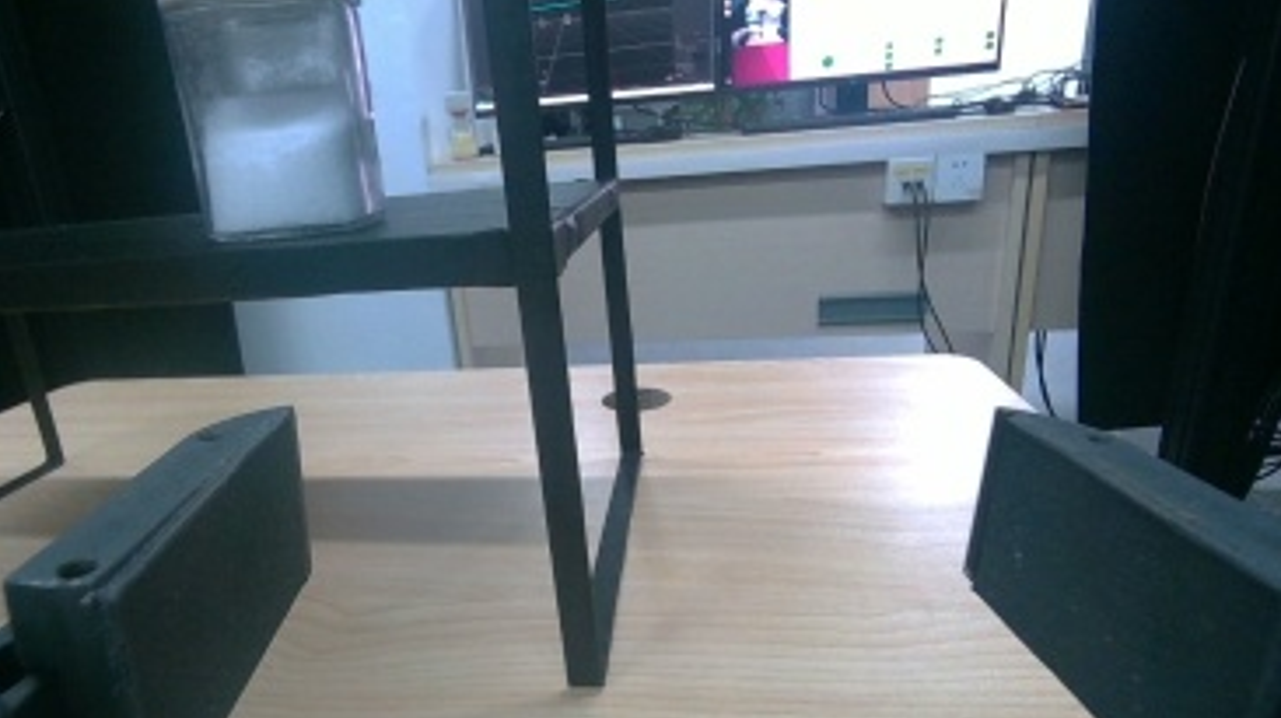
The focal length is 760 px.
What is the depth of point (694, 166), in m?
1.55
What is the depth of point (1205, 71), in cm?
113.7
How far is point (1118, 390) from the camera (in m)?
1.31
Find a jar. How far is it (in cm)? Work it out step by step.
Position in the image: (257, 22)
Opposite edges: (183, 108), (366, 82)
Apparent size = sqrt((366 - 183)^2 + (108 - 82)^2) = 185 px
Actual size: about 5.5 cm
Distance = focal length * actual size / apparent size = 760 * 5.5 / 185 = 22.6 cm
